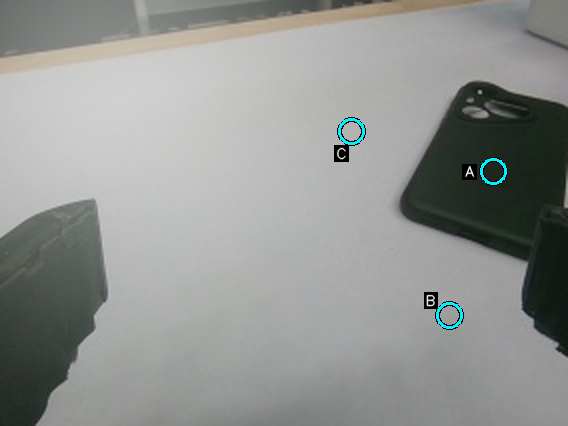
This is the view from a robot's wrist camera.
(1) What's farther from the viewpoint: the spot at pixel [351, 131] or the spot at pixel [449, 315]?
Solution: The spot at pixel [351, 131]
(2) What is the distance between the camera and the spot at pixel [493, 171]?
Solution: 24.8 cm
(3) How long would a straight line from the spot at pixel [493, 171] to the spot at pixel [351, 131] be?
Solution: 9.3 cm
